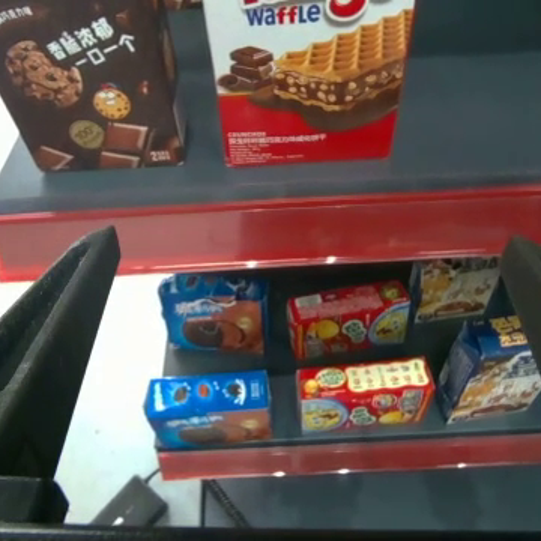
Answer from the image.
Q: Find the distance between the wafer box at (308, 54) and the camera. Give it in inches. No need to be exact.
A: That's 9 inches.
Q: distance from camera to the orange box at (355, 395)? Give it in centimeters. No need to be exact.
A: Maybe 53 centimeters.
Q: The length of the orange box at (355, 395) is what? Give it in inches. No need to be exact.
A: I'd guess 6 inches.
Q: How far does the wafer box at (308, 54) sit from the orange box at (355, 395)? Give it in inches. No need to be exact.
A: Straight line: 15 inches.
